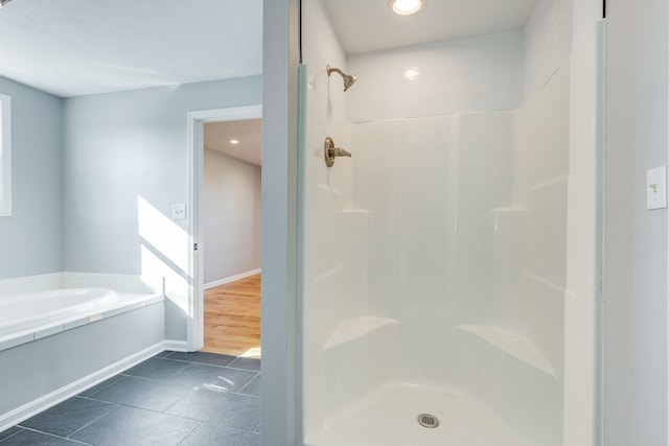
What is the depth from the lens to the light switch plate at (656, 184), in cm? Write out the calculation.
Edge pixels: (656, 167), (657, 209)
Physical size across the line of sight ~ 10.2 cm
Size in pixels = sqrt((657 - 656)**2 + (209 - 167)**2) = 42 px
Focal length ~ 310 px
Depth = focal length * physical size / size in pixels = 310 * 10.2 / 42 = 75.3 cm
